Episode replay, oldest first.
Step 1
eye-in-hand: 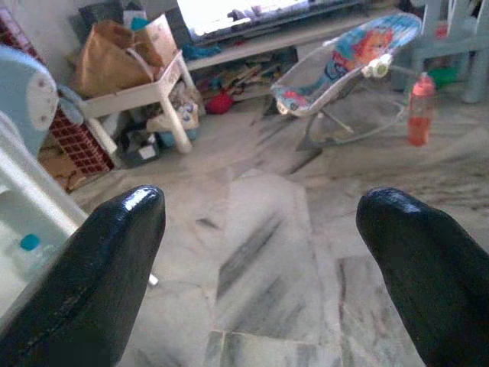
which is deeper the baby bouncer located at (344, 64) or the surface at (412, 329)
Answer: the baby bouncer located at (344, 64)
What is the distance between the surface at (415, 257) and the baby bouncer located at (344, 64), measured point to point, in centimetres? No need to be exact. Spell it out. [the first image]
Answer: one hundred fifty-six centimetres
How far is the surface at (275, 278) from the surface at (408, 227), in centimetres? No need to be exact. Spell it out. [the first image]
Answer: ninety-three centimetres
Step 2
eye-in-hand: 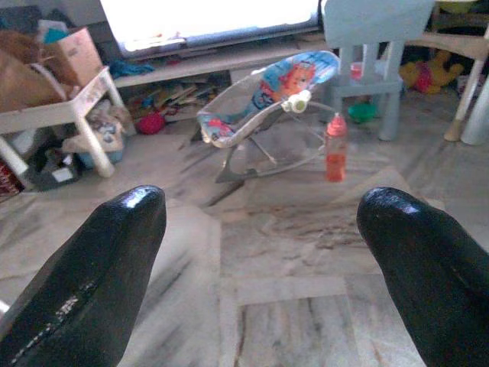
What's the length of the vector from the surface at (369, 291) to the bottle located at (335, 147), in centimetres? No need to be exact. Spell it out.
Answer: fifty-two centimetres
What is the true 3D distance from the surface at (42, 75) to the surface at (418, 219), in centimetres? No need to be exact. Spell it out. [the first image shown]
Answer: eighty-nine centimetres
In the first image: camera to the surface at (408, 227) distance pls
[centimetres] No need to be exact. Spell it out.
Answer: eight centimetres
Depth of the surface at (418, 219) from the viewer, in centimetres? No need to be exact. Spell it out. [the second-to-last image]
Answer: seven centimetres
